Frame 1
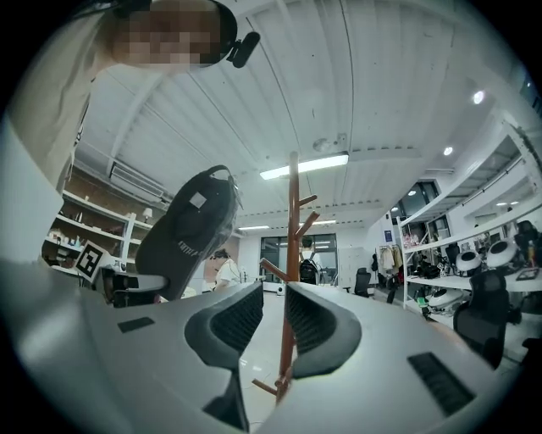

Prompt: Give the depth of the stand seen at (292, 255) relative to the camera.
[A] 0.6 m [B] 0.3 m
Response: B

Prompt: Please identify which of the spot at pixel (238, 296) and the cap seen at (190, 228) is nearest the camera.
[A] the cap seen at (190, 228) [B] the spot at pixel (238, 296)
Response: B

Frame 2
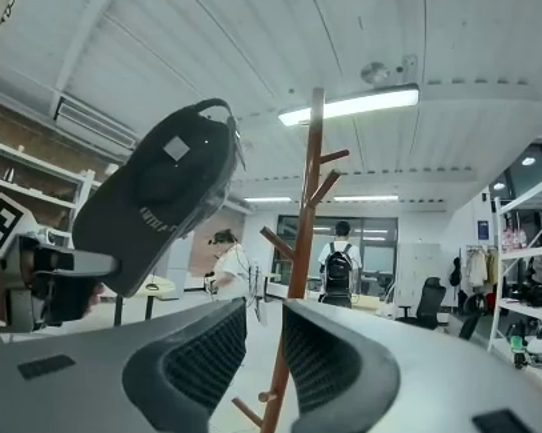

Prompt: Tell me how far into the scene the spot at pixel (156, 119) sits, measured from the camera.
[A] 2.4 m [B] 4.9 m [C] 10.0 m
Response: A

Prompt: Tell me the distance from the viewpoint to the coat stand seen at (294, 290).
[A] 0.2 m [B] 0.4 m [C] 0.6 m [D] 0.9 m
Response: B

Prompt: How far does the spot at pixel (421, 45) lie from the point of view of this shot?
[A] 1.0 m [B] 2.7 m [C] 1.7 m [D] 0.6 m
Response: A

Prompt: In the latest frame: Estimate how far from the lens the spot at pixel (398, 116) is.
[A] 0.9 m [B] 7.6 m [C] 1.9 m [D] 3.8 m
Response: C

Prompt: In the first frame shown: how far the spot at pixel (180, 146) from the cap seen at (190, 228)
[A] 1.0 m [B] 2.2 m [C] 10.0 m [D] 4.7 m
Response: B

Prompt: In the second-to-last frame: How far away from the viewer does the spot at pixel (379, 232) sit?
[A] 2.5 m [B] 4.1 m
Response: B

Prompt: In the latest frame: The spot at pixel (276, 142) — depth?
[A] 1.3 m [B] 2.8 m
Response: B

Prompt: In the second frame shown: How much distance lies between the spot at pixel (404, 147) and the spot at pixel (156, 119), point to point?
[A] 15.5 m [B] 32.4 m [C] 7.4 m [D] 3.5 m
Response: D

